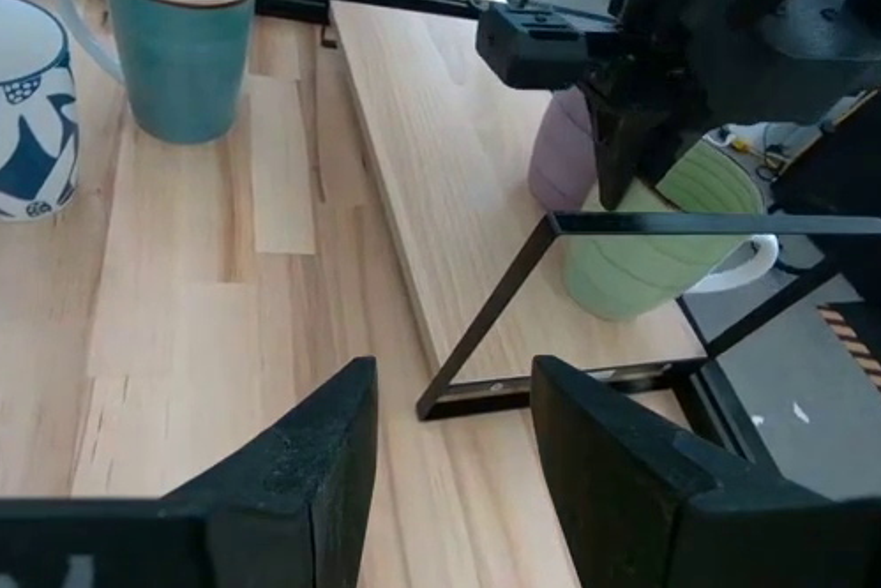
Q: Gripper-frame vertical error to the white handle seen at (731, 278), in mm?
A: For the arm to point straight at the white handle seen at (731, 278), its up/down shift in the gripper's frame is 69 millimetres down.
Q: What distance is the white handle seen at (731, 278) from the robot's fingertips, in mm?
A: The Euclidean distance from the gripper fingertips to the white handle seen at (731, 278) is 314 millimetres.
